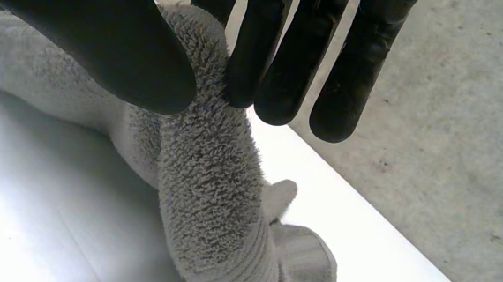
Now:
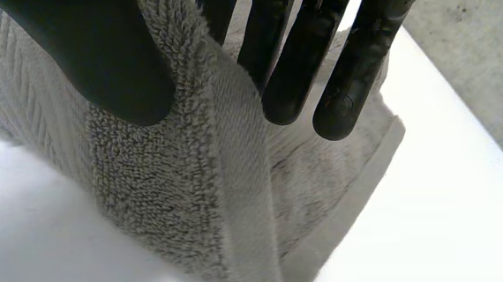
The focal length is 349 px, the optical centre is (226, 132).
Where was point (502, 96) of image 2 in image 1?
[433, 231]
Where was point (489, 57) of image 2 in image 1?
[414, 200]
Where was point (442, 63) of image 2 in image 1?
[380, 205]
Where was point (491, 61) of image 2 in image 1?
[416, 203]
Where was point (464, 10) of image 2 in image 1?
[385, 164]
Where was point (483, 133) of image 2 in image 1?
[427, 266]
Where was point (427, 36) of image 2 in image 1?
[363, 184]
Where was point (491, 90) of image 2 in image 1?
[423, 226]
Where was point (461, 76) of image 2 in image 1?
[397, 215]
